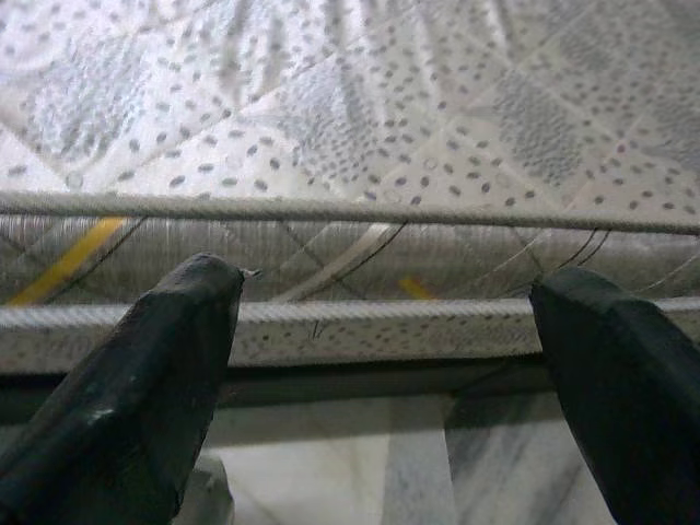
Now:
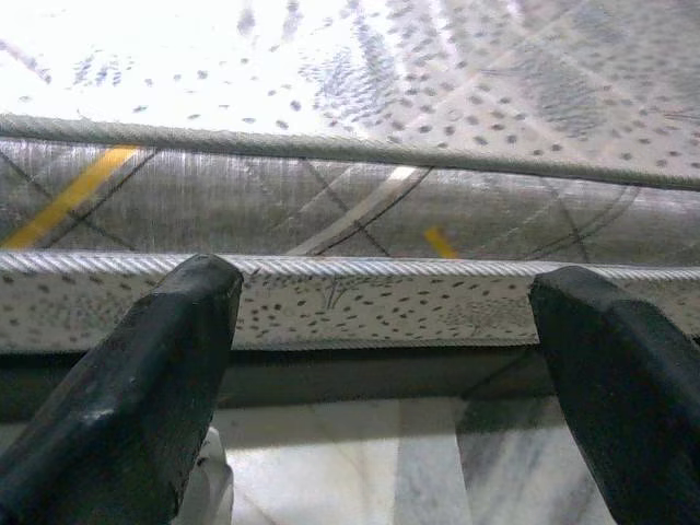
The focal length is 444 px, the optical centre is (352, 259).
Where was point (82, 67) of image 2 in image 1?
[70, 131]
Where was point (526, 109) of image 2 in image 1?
[503, 153]
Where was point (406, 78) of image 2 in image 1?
[385, 124]
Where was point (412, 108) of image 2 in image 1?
[390, 159]
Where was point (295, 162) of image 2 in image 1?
[273, 225]
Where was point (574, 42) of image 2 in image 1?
[558, 71]
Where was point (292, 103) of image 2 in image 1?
[272, 161]
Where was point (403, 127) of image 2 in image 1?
[379, 180]
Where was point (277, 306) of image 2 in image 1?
[265, 337]
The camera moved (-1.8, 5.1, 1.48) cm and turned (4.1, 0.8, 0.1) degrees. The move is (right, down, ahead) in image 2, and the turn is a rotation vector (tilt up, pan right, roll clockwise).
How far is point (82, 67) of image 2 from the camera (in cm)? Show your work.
In image 1: (70, 131)
Lens distortion: small
Corrected for the turn = (70, 131) rotated by (-4.1, -0.8, -0.1) degrees = (66, 164)
Parallax in y = 164 - 67 = 97 px
Pixels from centre = 164 - 259 = -95 px
Depth = (focal length * move down - pixels from centre * move ahead) / parallax = (444 * 5.1 - (-95) * 1.48) / 97 = (2264.4 - (-140.6)) / 97 = 2405 / 97 = 24.8 cm
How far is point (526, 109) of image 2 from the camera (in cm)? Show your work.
In image 1: (503, 153)
Lens distortion: small
Corrected for the turn = (503, 153) rotated by (-4.1, -0.8, -0.1) degrees = (494, 186)
Parallax in y = 186 - 109 = 77 px
Pixels from centre = 186 - 259 = -73 px
Depth = (focal length * move down - pixels from centre * move ahead) / parallax = (444 * 5.1 - (-73) * 1.48) / 77 = (2264.4 - (-108.04)) / 77 = 2372.44 / 77 = 30.8 cm
